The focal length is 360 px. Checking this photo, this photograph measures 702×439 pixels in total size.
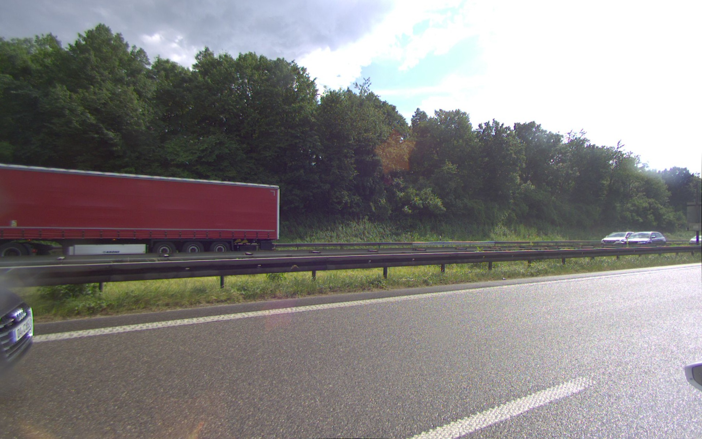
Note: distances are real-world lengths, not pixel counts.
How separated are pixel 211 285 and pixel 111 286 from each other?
181 centimetres

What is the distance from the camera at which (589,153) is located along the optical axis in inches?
2578

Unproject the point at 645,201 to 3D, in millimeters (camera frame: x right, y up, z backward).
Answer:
(61775, 4121, -76275)

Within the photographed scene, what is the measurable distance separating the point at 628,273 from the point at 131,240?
66.6ft

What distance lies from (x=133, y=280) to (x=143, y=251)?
1345 mm

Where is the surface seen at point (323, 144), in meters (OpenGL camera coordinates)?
(-3.09, 7.70, -37.27)

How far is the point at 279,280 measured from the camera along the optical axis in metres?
7.55

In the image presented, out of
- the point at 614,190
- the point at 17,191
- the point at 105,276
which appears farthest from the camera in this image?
the point at 614,190

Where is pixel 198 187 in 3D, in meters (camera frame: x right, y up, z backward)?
(-8.04, 1.74, -18.62)

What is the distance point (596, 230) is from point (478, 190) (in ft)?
80.0

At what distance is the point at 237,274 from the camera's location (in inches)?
341

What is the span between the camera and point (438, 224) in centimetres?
4374

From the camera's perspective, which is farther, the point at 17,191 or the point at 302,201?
the point at 302,201

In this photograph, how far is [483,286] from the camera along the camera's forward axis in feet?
27.8

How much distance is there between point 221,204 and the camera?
19123 millimetres

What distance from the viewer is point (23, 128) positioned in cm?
2936

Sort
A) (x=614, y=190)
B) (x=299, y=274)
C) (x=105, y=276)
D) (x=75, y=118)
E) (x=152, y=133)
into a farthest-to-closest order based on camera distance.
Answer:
(x=614, y=190) → (x=152, y=133) → (x=75, y=118) → (x=299, y=274) → (x=105, y=276)

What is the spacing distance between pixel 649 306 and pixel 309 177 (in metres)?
30.9

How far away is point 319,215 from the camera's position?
37.7m

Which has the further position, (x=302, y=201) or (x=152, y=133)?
(x=152, y=133)

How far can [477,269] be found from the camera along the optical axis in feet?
33.5

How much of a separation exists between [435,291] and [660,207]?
91480 millimetres

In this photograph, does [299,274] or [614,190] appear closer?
[299,274]
